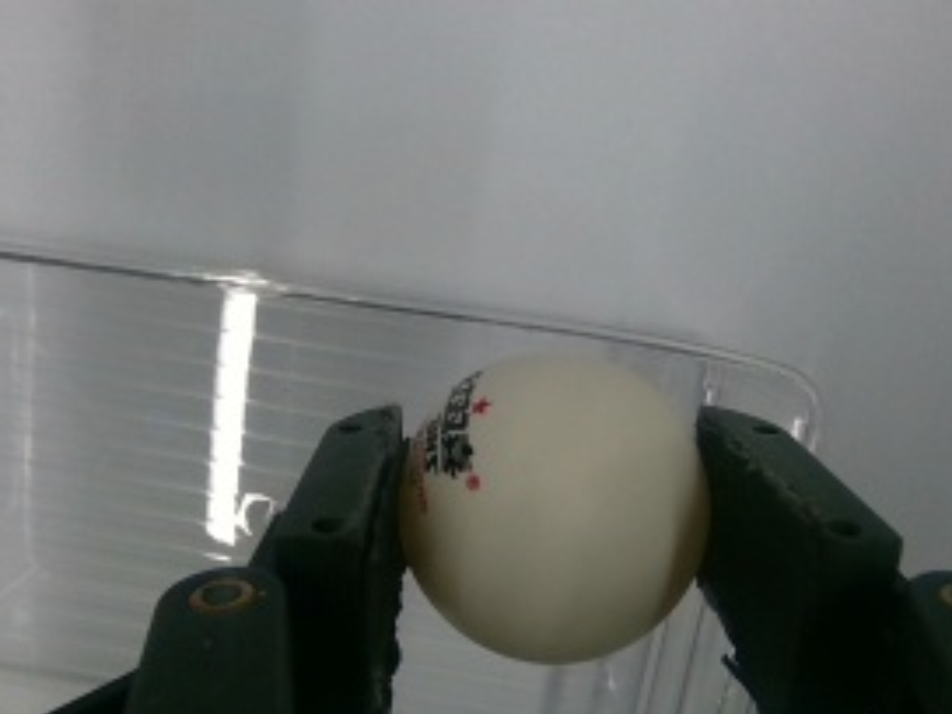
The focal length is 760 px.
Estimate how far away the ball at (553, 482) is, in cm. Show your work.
True size ≈ 3.4 cm
Edges: (553, 358), (553, 663)
Size in pixels = 663 - 358 = 305 px
Distance = focal length · true size / size in pixels = 760 · 3.4 / 305 = 8.5 cm
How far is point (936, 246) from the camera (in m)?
0.22
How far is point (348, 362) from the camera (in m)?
0.24
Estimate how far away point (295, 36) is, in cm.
21.6
